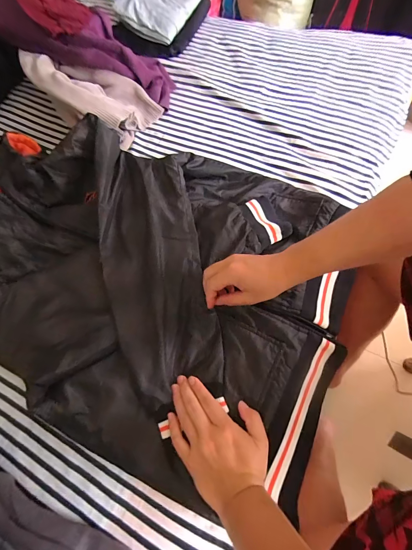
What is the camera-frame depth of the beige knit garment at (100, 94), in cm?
63.8
